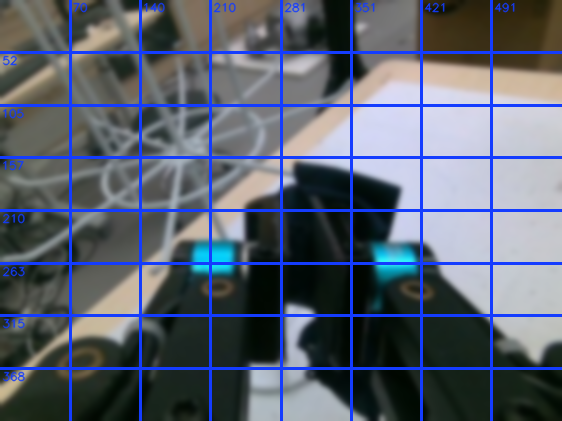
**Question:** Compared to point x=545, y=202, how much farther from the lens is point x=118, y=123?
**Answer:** 1.85 meters.

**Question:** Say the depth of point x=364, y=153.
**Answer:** 0.52 meters.

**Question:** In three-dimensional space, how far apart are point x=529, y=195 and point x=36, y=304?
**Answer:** 1.51 meters.

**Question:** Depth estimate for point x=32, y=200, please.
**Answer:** 1.81 meters.

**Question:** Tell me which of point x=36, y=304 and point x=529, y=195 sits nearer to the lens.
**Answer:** Point x=529, y=195.

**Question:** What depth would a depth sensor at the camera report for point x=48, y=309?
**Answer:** 1.30 meters.

